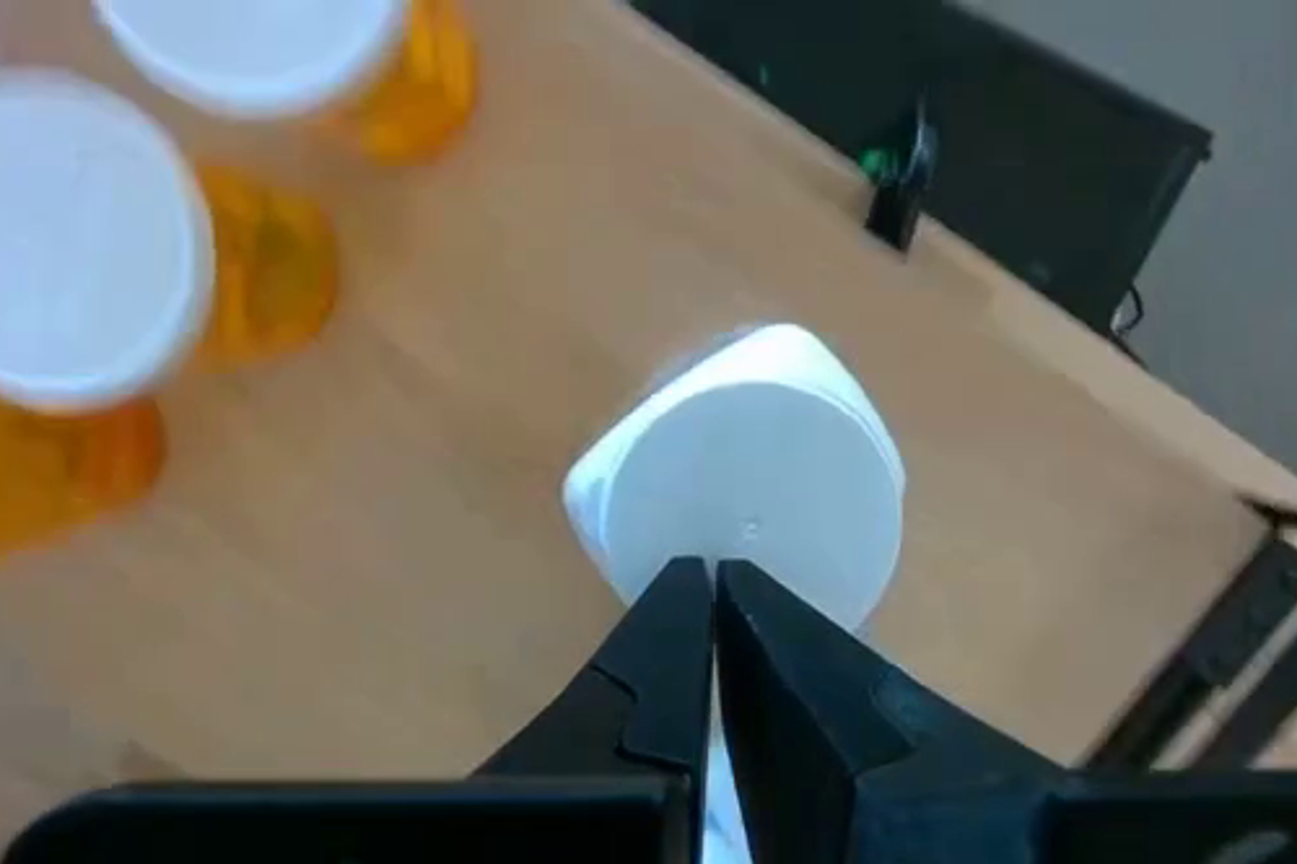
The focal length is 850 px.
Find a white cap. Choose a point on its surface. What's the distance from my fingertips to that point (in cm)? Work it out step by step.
Where the fingertips would meet: pixel (731, 614), depth: about 10.9 cm
White cap: pixel (47, 224), depth: about 12.1 cm
Ahead = object depth - fingertip depth = 12.1 - 10.9 = 1.2 cm
Right of the fingertips: about -9.7 cm
Down from the fingertips: about -5.4 cm
Distance = sqrt(ahead^2 + right^2 + down^2) = sqrt(1.2^2 + (-9.7)^2 + (-5.4)^2) = 11.2 cm
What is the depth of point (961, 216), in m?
0.64
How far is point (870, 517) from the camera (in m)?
0.12
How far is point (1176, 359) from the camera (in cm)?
112.3
